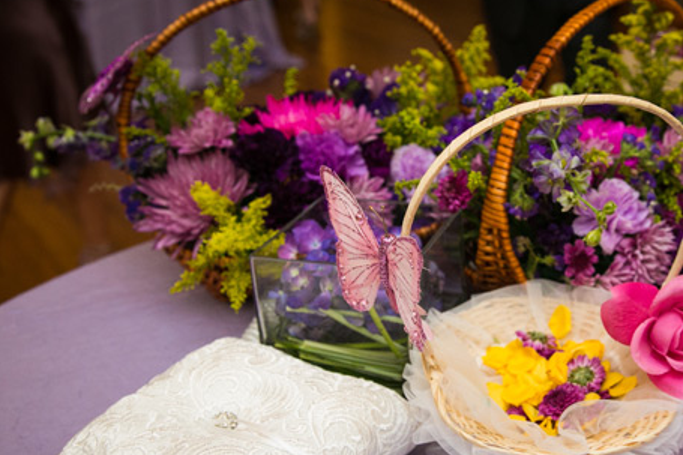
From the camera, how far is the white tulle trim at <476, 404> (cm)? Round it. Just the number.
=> 86
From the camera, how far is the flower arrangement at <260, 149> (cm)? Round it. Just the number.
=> 100
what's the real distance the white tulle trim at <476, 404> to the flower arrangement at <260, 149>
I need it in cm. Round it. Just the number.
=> 29
